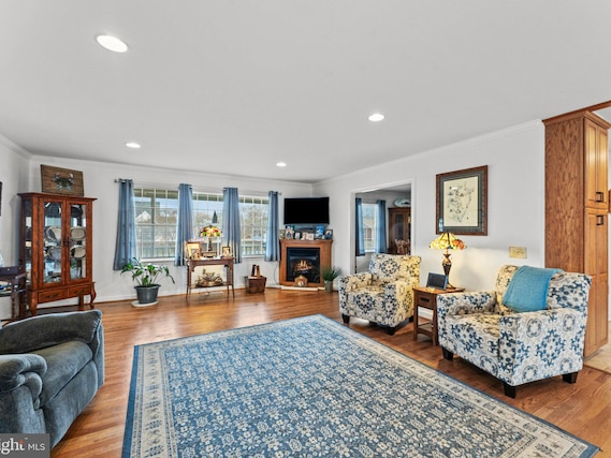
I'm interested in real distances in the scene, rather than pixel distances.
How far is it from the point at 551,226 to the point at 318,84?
2.66m

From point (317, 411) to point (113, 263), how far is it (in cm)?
478

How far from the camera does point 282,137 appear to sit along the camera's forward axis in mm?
3718

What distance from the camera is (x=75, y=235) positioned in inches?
185

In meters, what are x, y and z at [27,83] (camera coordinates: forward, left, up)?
(2.44, 2.15, 1.13)

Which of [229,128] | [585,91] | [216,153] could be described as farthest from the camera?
[216,153]

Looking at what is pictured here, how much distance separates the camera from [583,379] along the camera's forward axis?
2.49 m

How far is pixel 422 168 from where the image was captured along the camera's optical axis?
4.31m

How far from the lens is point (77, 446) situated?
6.05 feet

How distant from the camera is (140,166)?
5532 millimetres

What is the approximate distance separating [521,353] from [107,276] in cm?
593

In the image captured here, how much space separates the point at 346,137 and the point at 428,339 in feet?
8.53

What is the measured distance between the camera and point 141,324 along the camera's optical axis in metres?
4.11

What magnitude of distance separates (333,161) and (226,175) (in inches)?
96.7

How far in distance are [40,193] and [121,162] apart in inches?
50.1

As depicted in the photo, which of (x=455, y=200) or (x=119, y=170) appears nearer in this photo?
(x=455, y=200)

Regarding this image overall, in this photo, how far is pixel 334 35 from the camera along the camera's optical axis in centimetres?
174

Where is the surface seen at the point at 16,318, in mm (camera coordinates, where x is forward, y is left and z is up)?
(3970, 3621, -1122)

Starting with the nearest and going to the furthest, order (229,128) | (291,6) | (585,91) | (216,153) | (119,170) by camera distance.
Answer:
(291,6) → (585,91) → (229,128) → (216,153) → (119,170)

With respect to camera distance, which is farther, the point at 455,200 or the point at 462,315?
the point at 455,200

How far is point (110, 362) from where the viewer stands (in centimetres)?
298

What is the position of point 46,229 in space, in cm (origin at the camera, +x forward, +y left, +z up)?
(446, 366, 0)

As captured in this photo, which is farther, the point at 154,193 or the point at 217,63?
the point at 154,193
